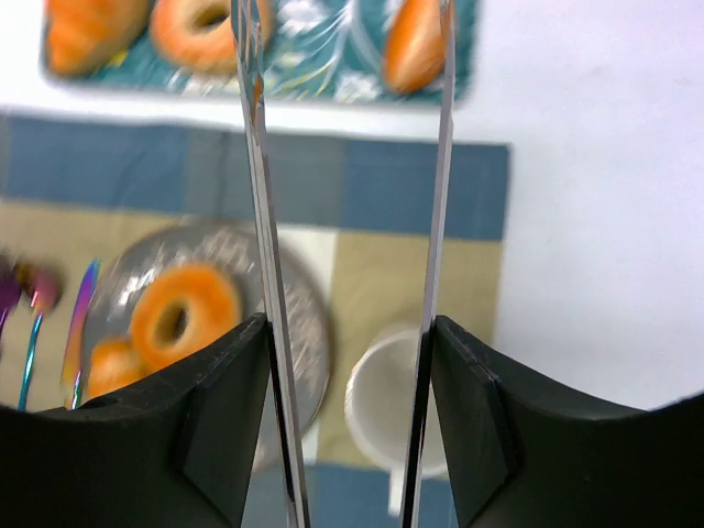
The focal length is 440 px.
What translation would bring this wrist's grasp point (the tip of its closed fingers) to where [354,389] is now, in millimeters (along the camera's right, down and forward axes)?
(4, 54, 105)

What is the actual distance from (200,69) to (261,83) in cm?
5.0

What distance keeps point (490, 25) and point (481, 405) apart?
0.367 meters

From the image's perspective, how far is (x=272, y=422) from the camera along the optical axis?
0.354 m

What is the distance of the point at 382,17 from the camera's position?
365 mm

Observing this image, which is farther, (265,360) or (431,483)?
(431,483)

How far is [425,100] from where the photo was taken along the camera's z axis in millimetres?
360

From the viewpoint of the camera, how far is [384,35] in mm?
365

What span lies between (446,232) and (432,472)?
183 millimetres

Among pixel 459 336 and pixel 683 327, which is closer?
pixel 459 336

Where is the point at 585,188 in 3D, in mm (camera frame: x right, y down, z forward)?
(193, -60, 349)

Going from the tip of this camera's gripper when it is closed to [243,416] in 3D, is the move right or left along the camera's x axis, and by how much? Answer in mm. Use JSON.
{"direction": "left", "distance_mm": 27}

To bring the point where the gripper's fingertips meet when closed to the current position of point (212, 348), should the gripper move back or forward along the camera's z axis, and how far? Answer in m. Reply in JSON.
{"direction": "back", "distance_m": 0.039}

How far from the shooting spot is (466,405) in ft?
0.318

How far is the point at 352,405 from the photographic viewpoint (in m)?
0.251

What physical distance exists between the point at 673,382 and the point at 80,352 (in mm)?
493

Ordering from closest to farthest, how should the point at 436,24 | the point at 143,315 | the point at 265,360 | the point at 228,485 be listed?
the point at 228,485
the point at 265,360
the point at 436,24
the point at 143,315

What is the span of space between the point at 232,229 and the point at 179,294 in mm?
68

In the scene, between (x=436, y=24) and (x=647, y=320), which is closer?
(x=436, y=24)

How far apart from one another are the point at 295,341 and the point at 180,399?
0.282 m

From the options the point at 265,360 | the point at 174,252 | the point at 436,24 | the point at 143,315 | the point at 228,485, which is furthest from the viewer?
the point at 174,252

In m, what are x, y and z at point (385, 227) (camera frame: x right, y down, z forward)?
(0.031, -0.029, 0.360)

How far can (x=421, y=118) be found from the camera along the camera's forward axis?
36.2 centimetres

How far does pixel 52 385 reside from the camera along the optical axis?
383 mm

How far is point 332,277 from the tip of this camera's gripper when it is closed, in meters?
0.213

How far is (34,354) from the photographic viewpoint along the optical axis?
1.264 feet

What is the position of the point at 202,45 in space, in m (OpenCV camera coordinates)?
(-0.117, -0.174, 0.346)
